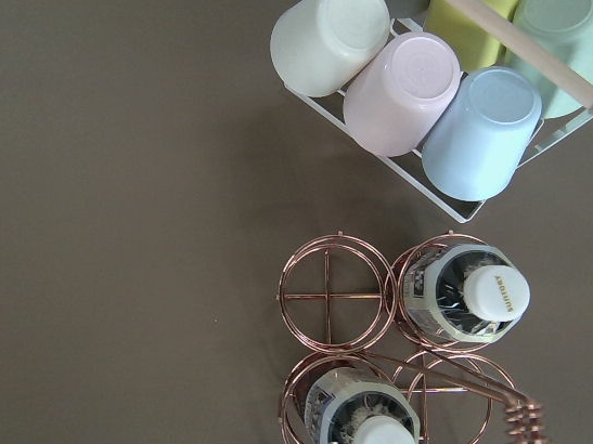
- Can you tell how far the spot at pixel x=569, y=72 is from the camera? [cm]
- That's 32 cm.
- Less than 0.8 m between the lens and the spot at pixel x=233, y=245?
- yes
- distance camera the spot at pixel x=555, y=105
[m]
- That's 0.39 m.
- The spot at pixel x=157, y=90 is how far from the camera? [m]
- Roughly 0.50 m.
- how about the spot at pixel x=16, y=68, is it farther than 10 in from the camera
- yes
